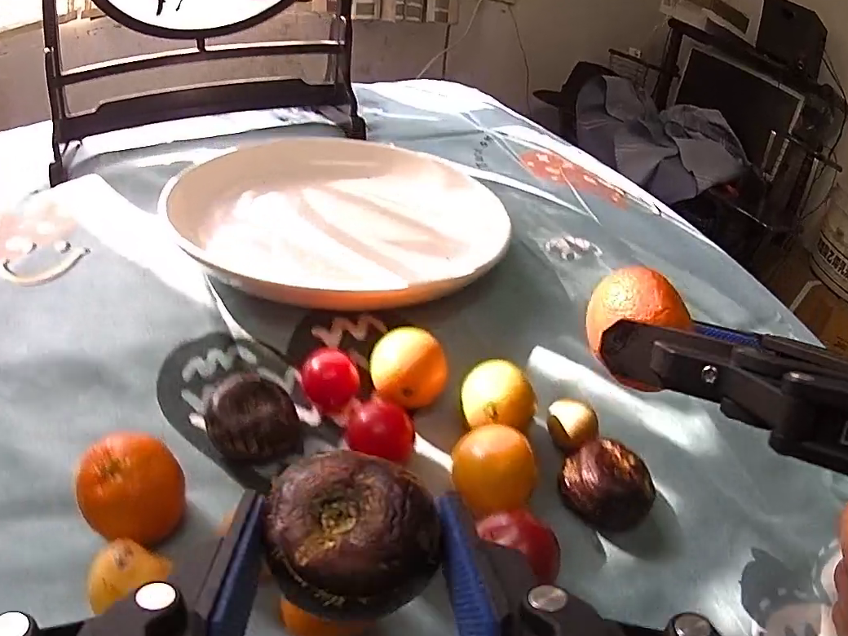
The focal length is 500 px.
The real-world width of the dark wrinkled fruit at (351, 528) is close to 3.9 cm.
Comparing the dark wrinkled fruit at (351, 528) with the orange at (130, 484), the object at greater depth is the orange.
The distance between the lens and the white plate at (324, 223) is 36.8 cm.
